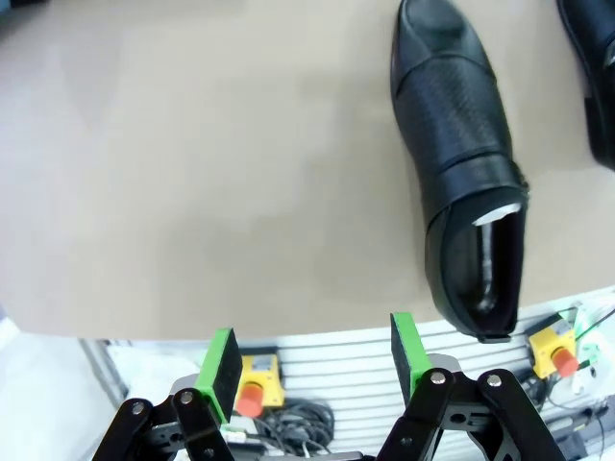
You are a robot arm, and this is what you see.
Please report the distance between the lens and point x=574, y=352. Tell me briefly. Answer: The range from the camera to point x=574, y=352 is 43.5 cm.
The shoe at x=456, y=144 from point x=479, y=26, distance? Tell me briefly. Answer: As the crow flies, the shoe at x=456, y=144 to point x=479, y=26 is 13.2 cm.
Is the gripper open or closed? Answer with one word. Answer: Open
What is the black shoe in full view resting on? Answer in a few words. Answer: a tan tabletop
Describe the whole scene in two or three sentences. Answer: A black leather shoe lies on a plain tan surface, with part of another black shoe at the right edge. Black gripper fingers with green pads reach in from the bottom. Beyond the edge of the surface are yellow boxes with red-orange buttons, a bundle of dark cables and a white slatted surface.
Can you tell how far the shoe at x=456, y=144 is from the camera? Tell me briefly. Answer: The shoe at x=456, y=144 sits 20.7 cm from the camera.
